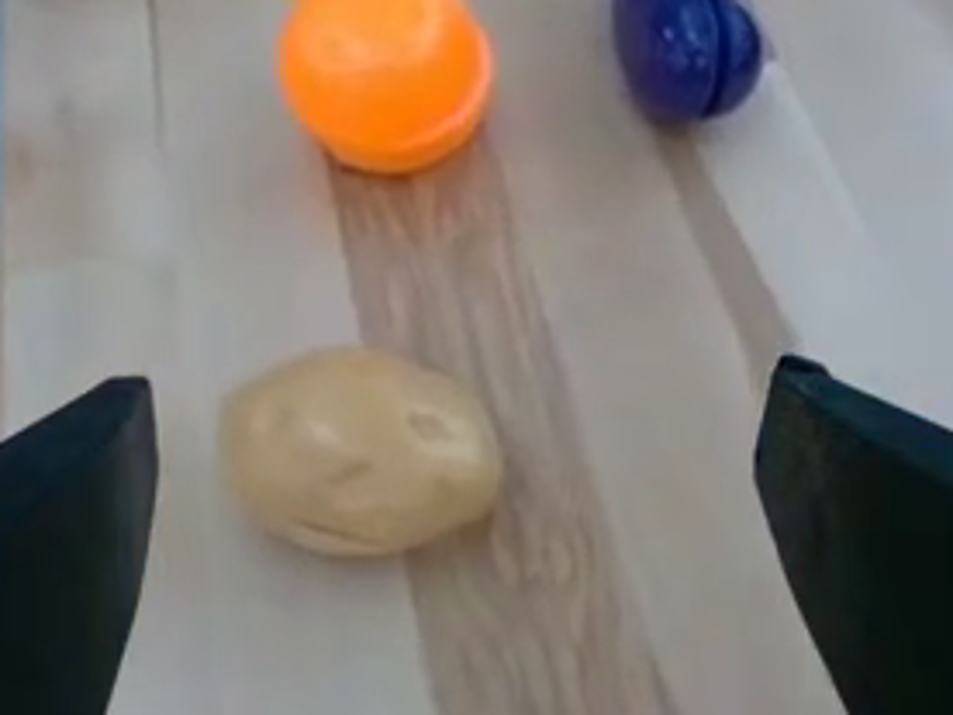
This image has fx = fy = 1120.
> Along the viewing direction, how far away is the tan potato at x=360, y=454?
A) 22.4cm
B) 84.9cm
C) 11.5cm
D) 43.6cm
A
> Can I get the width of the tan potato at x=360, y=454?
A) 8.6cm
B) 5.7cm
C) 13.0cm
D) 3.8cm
B
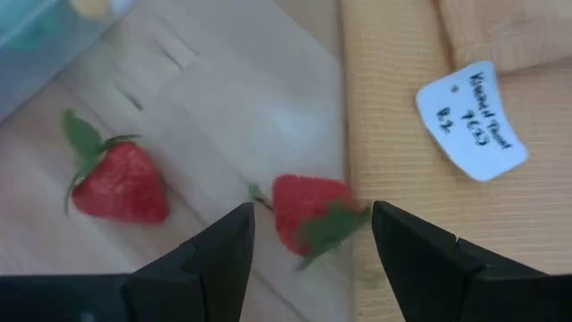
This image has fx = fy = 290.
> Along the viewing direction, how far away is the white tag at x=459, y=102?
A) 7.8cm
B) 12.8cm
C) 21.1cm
B
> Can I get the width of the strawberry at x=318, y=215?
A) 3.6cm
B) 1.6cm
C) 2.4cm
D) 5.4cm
A
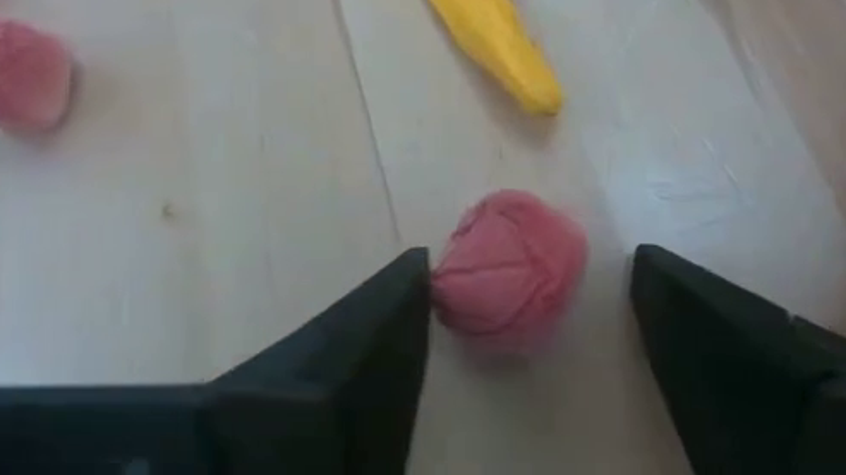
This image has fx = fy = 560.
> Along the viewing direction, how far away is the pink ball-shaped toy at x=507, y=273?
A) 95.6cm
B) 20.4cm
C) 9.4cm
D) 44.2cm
C
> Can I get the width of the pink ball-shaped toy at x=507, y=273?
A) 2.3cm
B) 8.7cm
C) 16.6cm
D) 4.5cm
A
